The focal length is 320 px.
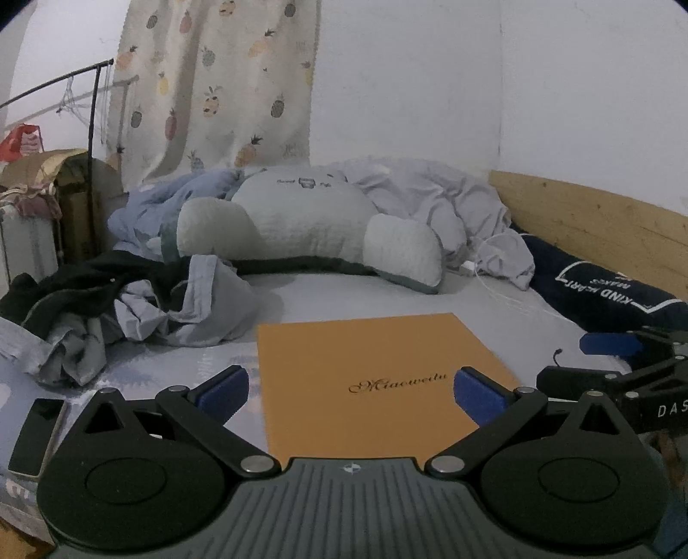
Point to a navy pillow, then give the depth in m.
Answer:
(602,288), 0.717 m

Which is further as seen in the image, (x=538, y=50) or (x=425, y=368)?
(x=538, y=50)

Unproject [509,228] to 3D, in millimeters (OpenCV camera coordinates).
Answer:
(679, -291, 1280)

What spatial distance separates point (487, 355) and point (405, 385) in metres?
0.137

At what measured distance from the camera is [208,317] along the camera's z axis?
516 millimetres

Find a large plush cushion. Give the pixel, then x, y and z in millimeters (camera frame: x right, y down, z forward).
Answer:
[301,224], at (-143, -188, 837)

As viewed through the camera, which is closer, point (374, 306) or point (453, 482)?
point (453, 482)

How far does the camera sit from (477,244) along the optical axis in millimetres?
1155

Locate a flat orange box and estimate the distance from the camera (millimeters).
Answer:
[370, 366], 357 millimeters

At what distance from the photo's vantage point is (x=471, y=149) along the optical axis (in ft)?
5.193

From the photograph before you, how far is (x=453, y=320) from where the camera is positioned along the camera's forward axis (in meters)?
0.472

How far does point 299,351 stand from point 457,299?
0.604 metres

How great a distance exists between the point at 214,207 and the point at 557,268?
3.518 ft

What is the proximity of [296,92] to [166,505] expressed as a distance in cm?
165.0

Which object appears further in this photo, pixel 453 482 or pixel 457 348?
pixel 457 348

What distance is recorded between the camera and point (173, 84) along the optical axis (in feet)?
3.643

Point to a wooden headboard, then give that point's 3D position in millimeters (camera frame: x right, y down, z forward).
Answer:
(602, 228), at (958, -256, 952)

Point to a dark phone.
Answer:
(37, 434)

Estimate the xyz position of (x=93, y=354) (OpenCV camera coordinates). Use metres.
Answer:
(-0.448, 0.102, 0.407)

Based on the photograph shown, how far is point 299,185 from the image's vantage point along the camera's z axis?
888mm

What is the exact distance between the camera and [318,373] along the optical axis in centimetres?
33.6

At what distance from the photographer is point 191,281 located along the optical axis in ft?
1.769
